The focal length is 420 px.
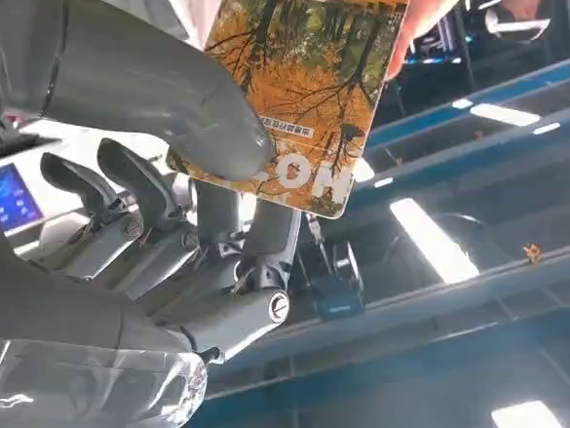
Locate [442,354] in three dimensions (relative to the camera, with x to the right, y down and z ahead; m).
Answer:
(0.830, 0.743, 2.279)

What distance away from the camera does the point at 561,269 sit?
2.312m

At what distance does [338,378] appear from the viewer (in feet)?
7.790

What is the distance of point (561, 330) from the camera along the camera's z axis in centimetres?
219.5

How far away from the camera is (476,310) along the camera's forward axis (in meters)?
2.461

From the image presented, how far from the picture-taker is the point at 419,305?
2.463 m

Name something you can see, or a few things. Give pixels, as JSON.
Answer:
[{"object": "card", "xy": [301, 86]}]

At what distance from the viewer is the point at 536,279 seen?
2351mm

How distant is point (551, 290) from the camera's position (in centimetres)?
236.5

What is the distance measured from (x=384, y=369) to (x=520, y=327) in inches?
28.40

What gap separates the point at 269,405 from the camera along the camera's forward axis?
247.2 cm

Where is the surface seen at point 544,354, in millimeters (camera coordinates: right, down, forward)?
(1304, 710, 2203)
